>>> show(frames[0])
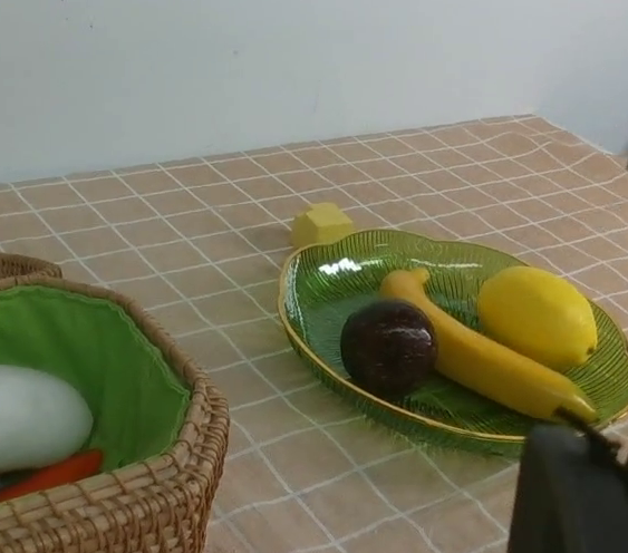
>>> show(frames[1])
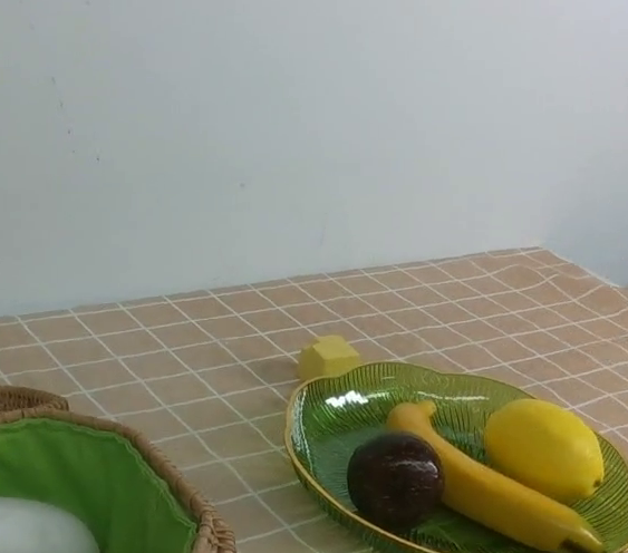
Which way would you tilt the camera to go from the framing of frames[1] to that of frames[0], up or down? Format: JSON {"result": "down"}
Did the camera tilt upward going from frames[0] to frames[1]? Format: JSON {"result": "yes"}
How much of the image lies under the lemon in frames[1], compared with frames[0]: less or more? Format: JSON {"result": "less"}
